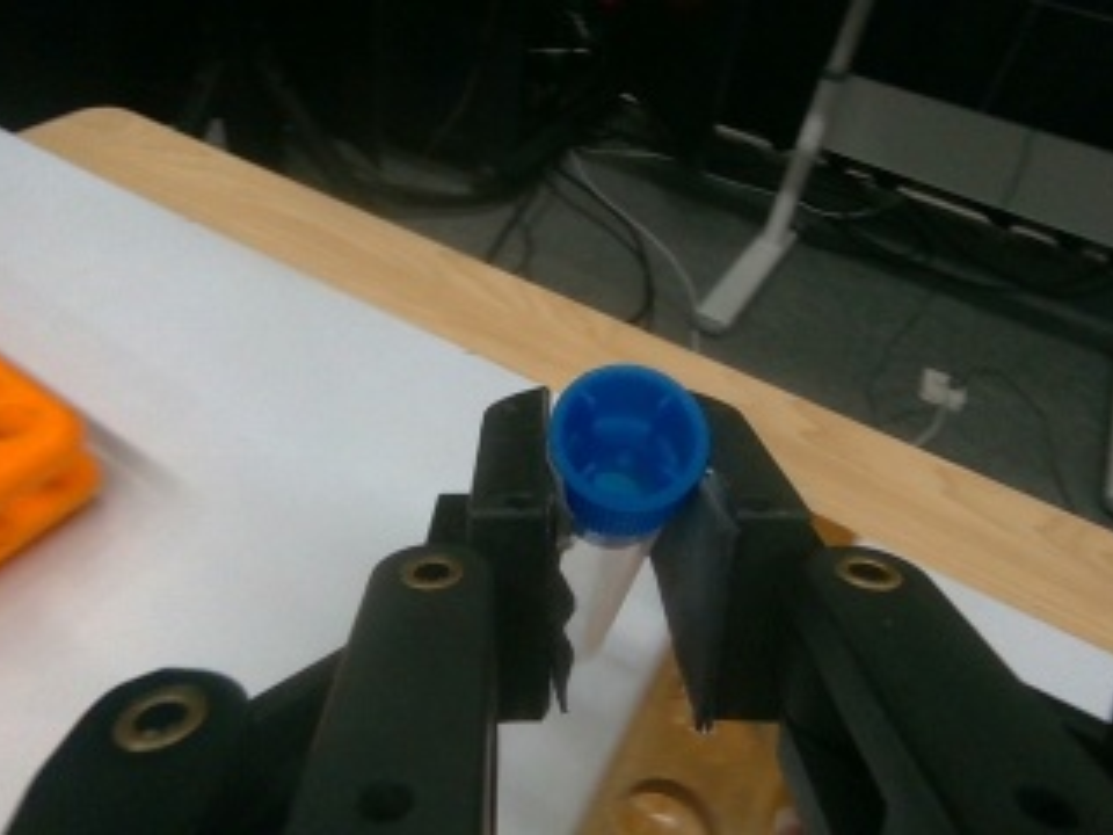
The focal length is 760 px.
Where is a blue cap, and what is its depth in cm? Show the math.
Location: (631, 436)
Edge pixels: (629, 367), (629, 537)
Span in the image = 537 - 367 = 170 px
Physical span: about 2.0 cm
Distance = focal length * physical span / span in the image = 760 * 2.0 / 170 = 8.9 cm
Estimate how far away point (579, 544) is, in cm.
9.3
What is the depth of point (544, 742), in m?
0.25
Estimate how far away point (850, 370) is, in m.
1.42
